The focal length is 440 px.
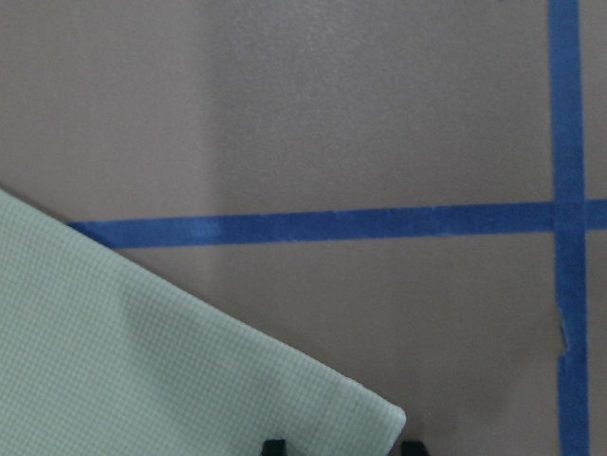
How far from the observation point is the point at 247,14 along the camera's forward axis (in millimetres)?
149

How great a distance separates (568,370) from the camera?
0.480 feet

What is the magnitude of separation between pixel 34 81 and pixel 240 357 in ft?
0.392

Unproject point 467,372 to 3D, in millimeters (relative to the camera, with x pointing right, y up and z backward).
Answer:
(55, -50, -149)

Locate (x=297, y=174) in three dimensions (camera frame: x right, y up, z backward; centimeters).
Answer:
(-0.3, 1.8, -14.9)

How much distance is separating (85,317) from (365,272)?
3.86 inches

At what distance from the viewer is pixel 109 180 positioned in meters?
0.152

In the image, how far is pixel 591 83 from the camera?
14.4 centimetres

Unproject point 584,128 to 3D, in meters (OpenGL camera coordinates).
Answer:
(0.092, 0.032, -0.144)

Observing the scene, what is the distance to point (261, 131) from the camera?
0.490 ft

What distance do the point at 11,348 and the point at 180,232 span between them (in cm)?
7.3

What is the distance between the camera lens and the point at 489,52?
145 millimetres

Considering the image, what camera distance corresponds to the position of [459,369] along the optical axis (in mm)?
149

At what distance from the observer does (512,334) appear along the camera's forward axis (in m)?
0.147

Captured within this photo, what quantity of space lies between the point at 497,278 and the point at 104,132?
143 mm

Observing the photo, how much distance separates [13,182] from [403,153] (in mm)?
136

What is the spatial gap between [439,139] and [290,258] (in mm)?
64

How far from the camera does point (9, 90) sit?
0.153 m
